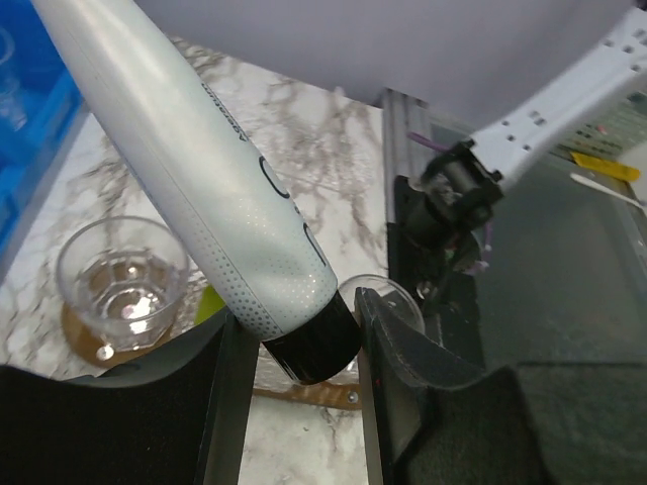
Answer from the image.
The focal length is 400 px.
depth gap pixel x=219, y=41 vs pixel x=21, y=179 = 11.3 inches
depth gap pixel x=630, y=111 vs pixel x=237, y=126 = 24.5 inches
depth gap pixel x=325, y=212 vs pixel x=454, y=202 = 3.4 inches
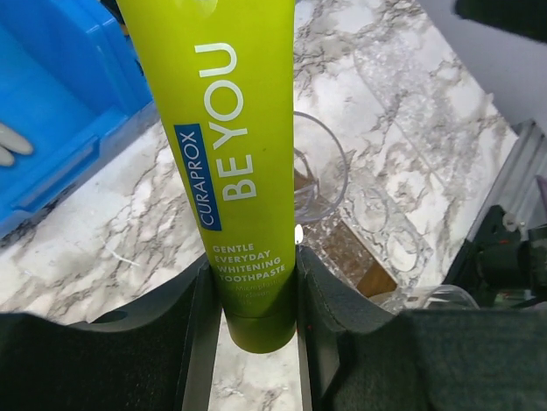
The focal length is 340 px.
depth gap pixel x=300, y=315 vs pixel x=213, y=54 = 1.8 inches
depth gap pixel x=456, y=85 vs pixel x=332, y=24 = 3.4 inches
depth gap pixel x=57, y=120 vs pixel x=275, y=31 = 8.3 inches
